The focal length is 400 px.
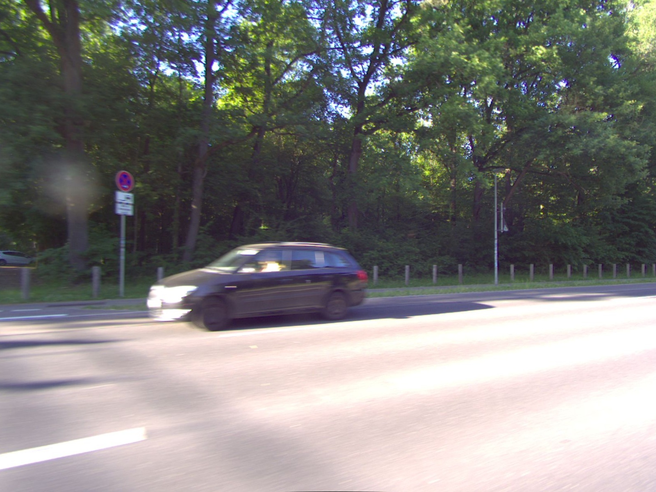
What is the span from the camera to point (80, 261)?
1470 centimetres

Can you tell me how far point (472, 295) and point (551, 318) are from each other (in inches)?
134

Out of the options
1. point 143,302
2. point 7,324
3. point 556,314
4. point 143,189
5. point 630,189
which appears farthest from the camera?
point 630,189

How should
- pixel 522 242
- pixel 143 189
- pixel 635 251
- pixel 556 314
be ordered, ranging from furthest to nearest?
1. pixel 635 251
2. pixel 522 242
3. pixel 143 189
4. pixel 556 314

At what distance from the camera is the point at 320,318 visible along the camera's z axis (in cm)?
791

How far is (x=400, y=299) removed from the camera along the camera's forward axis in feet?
34.4

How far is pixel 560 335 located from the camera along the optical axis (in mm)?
6777

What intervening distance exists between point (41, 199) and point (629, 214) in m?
37.6

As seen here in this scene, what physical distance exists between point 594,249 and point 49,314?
101 feet

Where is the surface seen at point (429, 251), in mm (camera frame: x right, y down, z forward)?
(5790, 299, 22768)

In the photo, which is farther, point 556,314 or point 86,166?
point 86,166

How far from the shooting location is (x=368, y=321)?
301 inches

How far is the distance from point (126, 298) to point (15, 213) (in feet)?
46.0

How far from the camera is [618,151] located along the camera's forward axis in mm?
17651

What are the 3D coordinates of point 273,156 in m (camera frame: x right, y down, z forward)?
(-2.97, -4.67, 22.14)

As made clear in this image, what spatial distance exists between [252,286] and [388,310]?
10.6ft

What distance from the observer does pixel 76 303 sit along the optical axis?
402 inches

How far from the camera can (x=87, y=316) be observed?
7703 mm

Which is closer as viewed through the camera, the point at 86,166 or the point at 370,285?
the point at 370,285

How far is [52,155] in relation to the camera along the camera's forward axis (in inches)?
552

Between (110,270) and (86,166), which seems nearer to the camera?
(86,166)

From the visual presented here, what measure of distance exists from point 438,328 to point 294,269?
2881 mm

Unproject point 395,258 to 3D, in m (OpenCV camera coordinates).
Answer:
(3.32, 0.60, 19.52)
